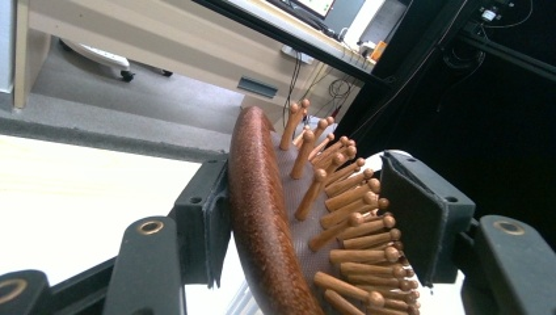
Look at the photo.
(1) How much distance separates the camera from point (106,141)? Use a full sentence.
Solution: The camera is separated from point (106,141) by 1.16 m.
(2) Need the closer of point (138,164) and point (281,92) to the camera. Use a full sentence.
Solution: Between point (138,164) and point (281,92), the lens is nearest to point (138,164).
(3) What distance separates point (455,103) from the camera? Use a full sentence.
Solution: In this image, the depth of point (455,103) is roughly 1.27 m.
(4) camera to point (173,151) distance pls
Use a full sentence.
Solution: Seen from the camera, point (173,151) lies at a depth of 1.32 m.
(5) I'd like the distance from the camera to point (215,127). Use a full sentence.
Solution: Point (215,127) has a depth from the camera of 1.66 m.
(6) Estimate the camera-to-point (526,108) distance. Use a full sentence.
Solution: Point (526,108) lies at roughly 1.04 m from the camera.
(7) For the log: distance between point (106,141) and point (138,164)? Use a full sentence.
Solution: Between point (106,141) and point (138,164), the distance is 1.03 m.
